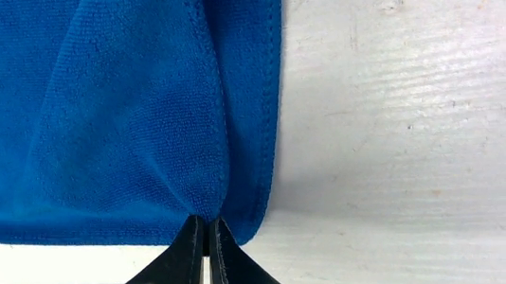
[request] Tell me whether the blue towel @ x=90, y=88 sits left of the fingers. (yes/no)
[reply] Yes
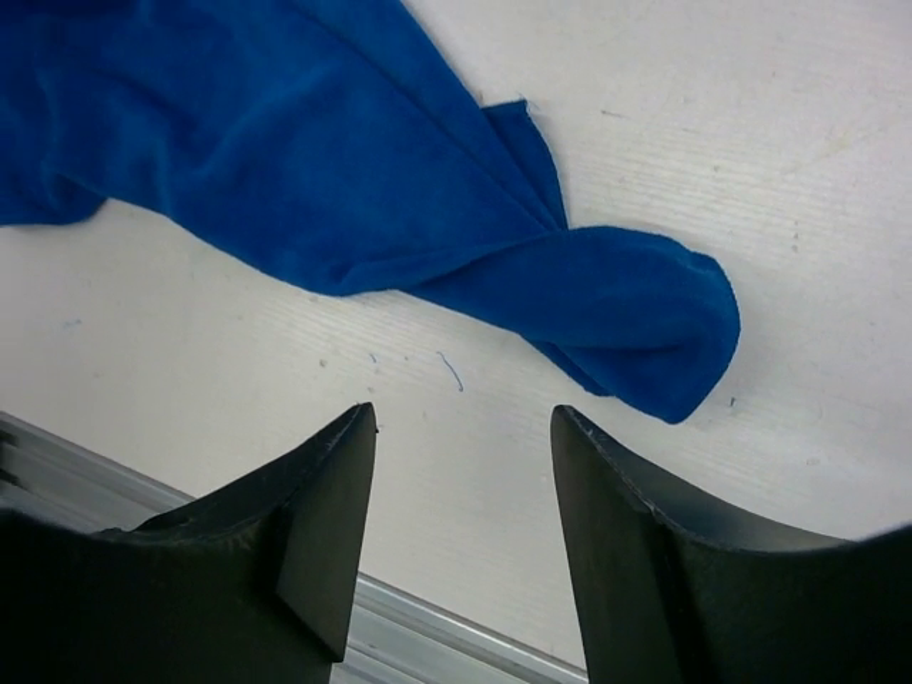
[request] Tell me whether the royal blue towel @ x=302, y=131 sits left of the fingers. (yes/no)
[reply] Yes
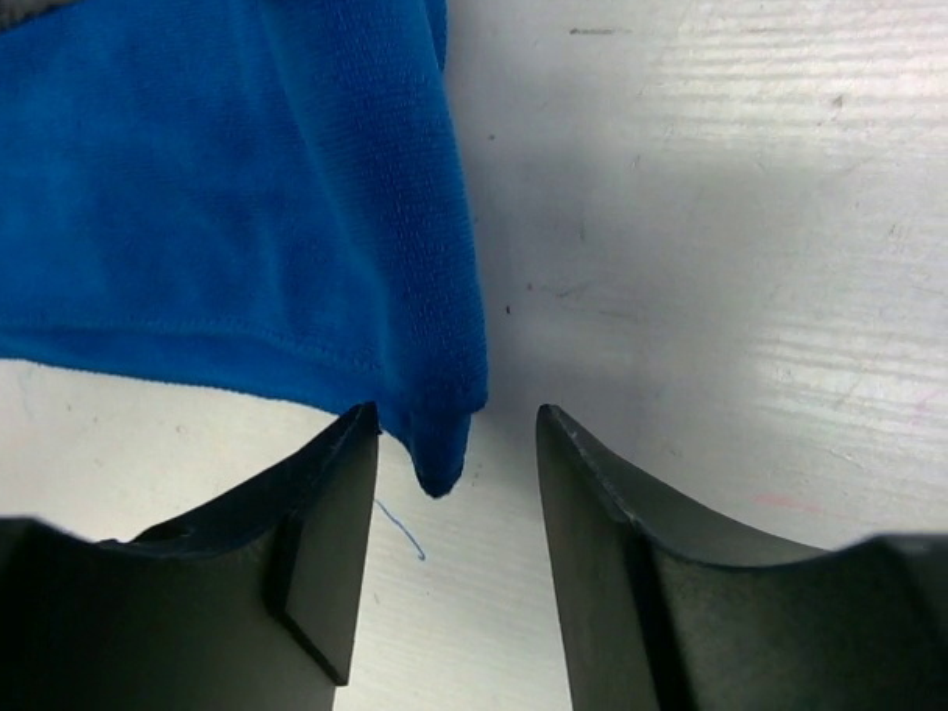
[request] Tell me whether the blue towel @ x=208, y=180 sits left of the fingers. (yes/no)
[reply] Yes
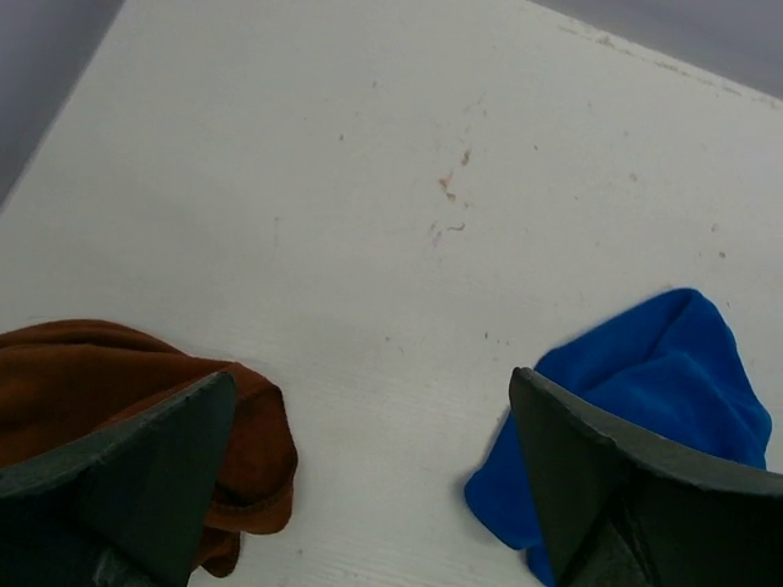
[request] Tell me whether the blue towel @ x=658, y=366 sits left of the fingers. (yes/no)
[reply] No
